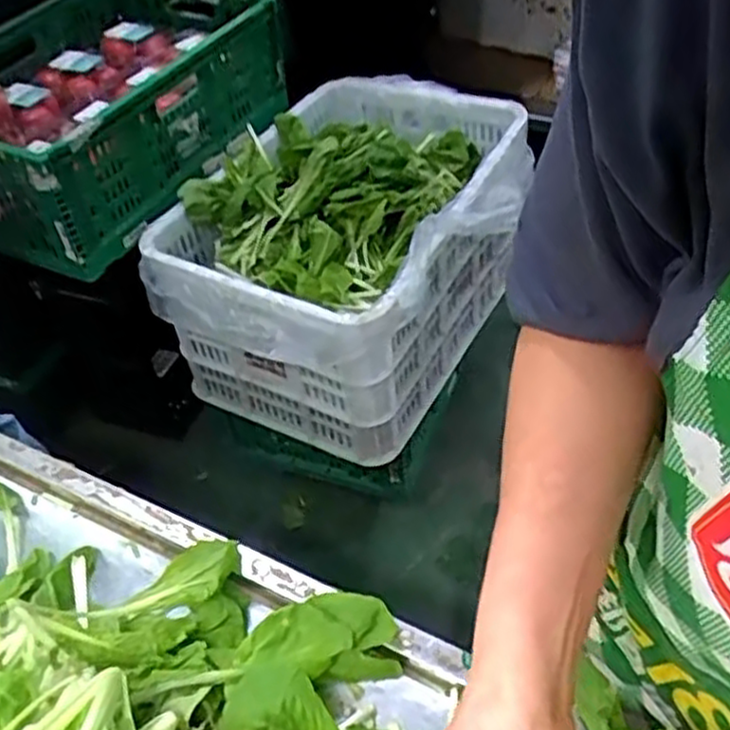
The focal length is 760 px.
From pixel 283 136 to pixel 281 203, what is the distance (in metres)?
0.253

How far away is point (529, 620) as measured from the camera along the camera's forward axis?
12.79 inches

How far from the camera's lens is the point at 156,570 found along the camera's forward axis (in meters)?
0.586

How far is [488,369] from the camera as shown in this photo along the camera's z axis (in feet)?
5.442

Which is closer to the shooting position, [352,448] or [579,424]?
[579,424]

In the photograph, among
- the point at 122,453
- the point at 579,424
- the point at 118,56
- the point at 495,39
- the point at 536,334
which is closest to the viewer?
the point at 579,424

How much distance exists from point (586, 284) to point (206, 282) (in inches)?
30.56

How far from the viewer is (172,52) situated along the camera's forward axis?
48.06 inches

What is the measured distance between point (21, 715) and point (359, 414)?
30.79 inches

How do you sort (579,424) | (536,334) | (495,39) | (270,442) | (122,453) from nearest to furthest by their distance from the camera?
(579,424)
(536,334)
(270,442)
(122,453)
(495,39)

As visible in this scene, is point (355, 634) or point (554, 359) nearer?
point (554, 359)

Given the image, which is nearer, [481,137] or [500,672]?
[500,672]

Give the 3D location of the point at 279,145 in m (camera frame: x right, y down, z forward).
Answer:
(-0.147, -0.377, 1.314)

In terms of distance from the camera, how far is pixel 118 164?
108.8cm

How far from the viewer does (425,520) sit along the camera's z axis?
1580 millimetres

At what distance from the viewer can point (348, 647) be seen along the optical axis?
501mm

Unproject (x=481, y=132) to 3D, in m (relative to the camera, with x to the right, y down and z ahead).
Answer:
(0.198, -0.396, 1.300)

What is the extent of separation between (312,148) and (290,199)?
0.276ft

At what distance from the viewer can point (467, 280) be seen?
129.9 centimetres

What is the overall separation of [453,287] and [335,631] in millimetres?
821

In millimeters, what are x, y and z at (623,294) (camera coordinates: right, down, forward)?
(119, -33, 354)

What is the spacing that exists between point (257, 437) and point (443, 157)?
608 millimetres

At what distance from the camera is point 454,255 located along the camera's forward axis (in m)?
1.215
